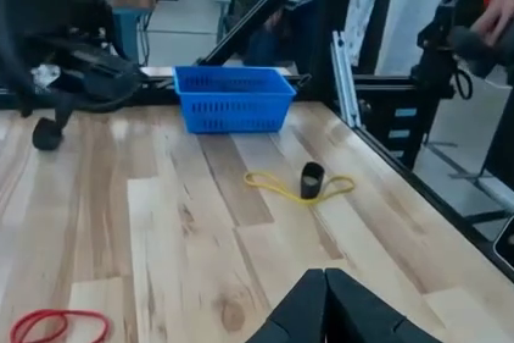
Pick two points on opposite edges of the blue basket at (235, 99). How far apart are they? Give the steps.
Physical size ~ 13.9 cm
Edges: (180, 99), (291, 99)
Apparent size = 291 - 180 = 111 px
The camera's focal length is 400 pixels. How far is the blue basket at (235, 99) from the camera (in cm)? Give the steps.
Distance = focal length * physical size / apparent size = 400 * 13.9 / 111 = 50.1 cm
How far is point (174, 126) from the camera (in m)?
0.526
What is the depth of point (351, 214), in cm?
40.7
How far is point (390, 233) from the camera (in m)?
0.389
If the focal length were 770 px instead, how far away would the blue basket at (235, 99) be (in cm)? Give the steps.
Distance = focal length * physical size / apparent size = 770 * 13.9 / 111 = 96.4 cm
